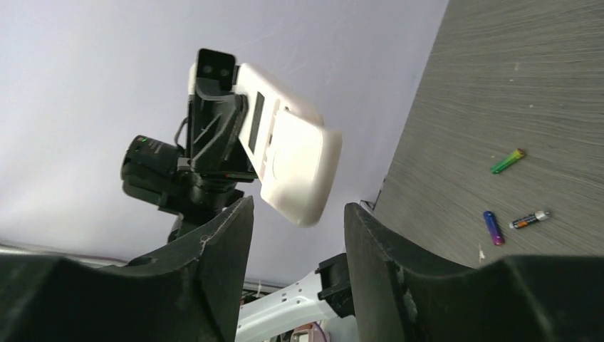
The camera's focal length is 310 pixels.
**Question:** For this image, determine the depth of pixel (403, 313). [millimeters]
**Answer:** Approx. 63 millimeters

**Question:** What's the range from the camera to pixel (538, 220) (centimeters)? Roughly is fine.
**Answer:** Approx. 32 centimeters

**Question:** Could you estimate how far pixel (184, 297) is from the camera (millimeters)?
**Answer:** Approx. 64 millimeters

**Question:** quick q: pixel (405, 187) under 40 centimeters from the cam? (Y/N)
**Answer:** N

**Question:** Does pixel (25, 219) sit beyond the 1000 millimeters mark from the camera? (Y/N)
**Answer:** N

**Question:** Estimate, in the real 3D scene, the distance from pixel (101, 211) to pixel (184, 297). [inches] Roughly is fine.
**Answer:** Approx. 31 inches

